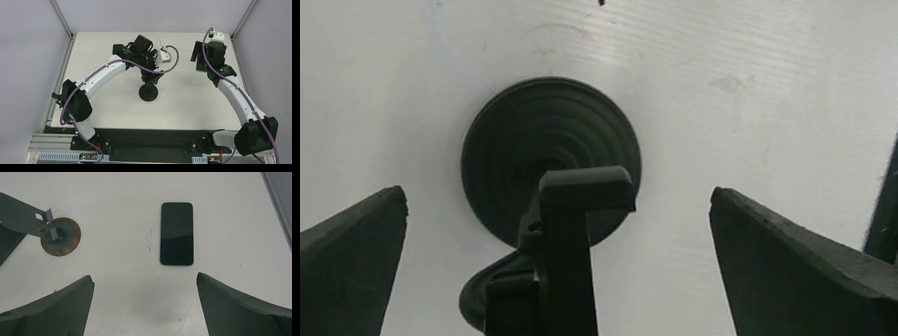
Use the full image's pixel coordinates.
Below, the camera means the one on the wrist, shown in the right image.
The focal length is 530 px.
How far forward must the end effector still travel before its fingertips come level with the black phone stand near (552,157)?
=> Approximately 11.2 cm
